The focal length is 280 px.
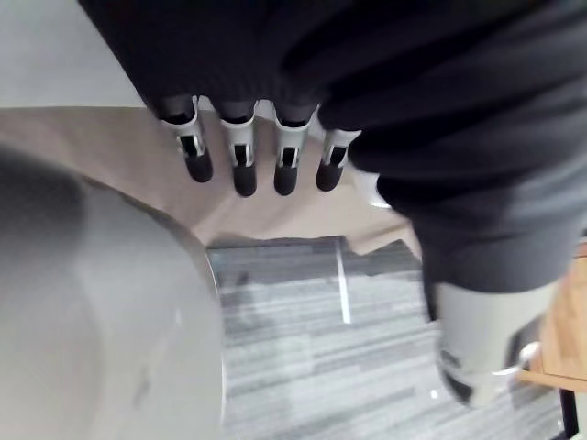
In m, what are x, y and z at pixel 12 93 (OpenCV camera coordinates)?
(-0.124, -0.058, 0.117)

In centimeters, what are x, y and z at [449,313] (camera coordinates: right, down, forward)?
(4.8, 2.8, 9.0)

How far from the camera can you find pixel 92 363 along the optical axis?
0.266 ft

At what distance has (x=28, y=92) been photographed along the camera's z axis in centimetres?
11.9

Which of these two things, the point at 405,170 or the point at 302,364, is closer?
the point at 405,170

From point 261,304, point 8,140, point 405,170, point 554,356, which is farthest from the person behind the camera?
point 554,356

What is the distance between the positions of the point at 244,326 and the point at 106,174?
46.9 centimetres

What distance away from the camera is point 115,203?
0.077 m

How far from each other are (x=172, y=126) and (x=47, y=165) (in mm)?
52

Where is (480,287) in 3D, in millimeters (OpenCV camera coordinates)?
(47, 16, 72)

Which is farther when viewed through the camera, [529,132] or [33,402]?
[33,402]

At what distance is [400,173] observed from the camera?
0.219ft

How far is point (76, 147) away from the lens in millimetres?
143

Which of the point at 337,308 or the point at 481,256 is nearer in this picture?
the point at 481,256

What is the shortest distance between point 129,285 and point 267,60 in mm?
66

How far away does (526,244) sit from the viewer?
0.059 m

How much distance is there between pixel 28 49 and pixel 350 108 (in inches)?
5.16

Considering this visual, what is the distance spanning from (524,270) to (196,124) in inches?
4.79

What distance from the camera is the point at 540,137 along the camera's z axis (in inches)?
1.78

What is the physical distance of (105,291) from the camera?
2.63 inches

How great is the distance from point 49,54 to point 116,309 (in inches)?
4.40

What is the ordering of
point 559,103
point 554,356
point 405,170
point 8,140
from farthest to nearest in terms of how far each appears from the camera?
1. point 554,356
2. point 8,140
3. point 405,170
4. point 559,103

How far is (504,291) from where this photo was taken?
0.228ft
